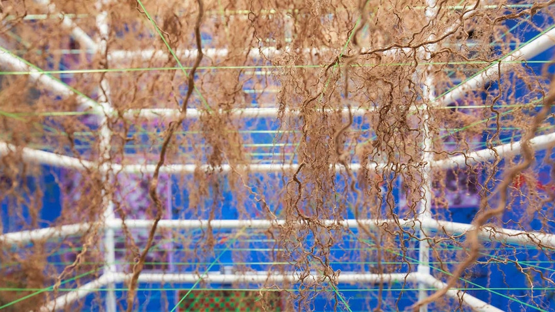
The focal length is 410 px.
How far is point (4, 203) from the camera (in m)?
1.613
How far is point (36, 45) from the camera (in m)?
1.626
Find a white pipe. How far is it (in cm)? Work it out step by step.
Position in the image: (250, 224)
Edges: (106, 224), (414, 224)
Size in pixels = 414 - 106 = 308 px
True size ~ 145.0 cm
Distance from the camera = focal length * true size / size in pixels = 410 * 145.0 / 308 = 193.0 cm
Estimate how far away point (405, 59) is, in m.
1.167
